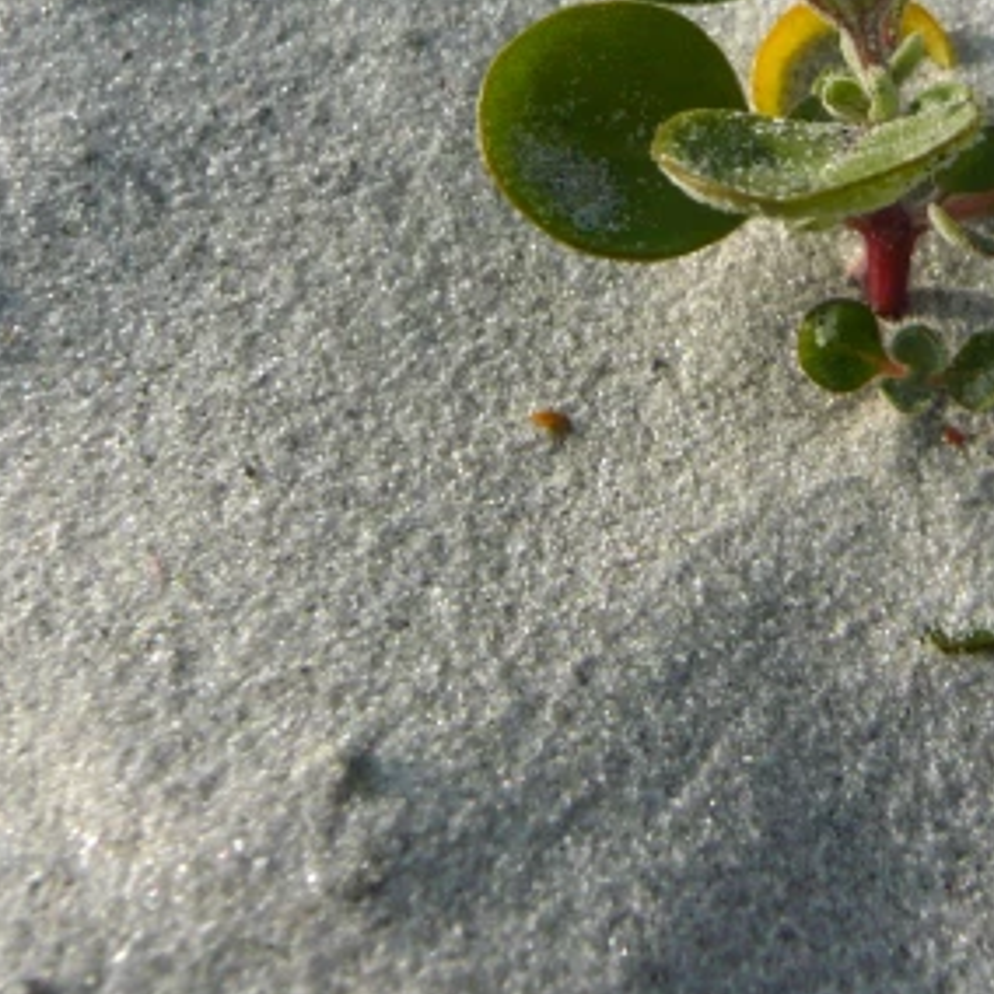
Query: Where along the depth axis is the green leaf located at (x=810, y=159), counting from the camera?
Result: Approx. 25.2 centimeters
